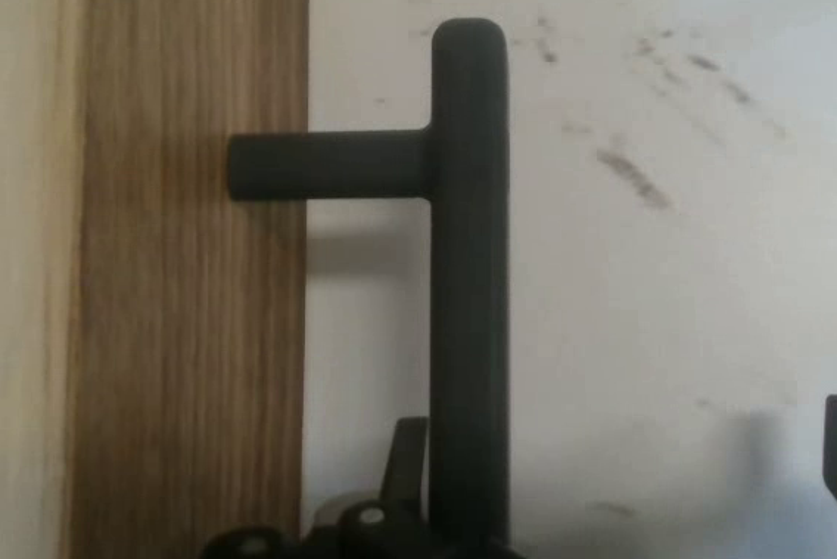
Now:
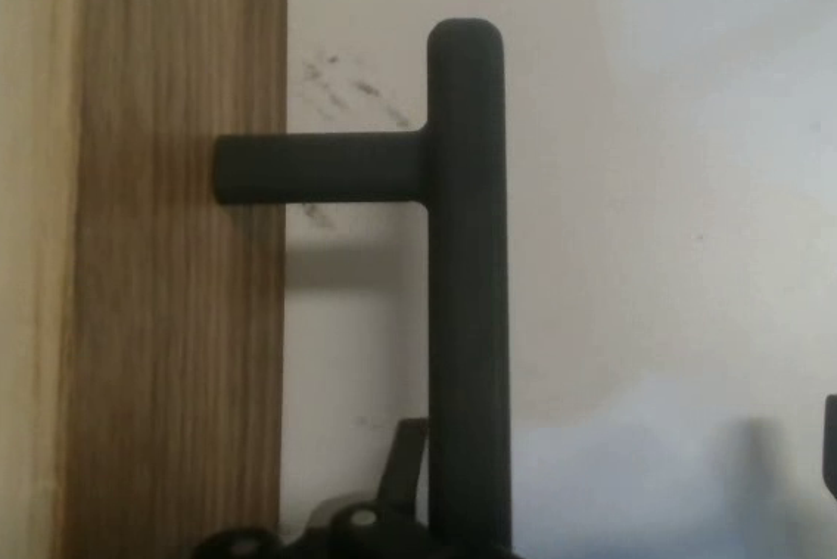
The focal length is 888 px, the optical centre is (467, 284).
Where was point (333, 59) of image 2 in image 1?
[666, 33]
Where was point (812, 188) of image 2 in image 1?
out of view
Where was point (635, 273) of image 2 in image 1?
out of view
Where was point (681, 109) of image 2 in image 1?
out of view
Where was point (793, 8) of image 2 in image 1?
out of view
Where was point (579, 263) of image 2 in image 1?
out of view
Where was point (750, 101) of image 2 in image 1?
out of view
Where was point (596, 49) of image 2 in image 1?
out of view
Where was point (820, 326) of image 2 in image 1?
out of view
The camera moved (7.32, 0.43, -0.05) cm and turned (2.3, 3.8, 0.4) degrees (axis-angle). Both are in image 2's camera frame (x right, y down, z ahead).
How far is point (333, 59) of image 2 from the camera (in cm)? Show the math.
Match in image 1: (666, 33)
Lens distortion: small
With the camera's turn undone = (666, 33) rotated by (-2.3, -3.8, -0.4) degrees = (602, 73)
Parallax in x = 602 - 333 = 269 px
Pixels from centre = 602 - 467 = 135 px
Depth = (focal length · move right - pixels from centre · move ahead) / parallax = (888 · 7.32 - 135 · (-0.05)) / 269 = (6500.16 - (-6.75)) / 269 = 6506.91 / 269 = 24.2 cm
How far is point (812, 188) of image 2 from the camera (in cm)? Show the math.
Match in image 1: out of view, so can't triangulate
Depth ≈ 23.0 cm
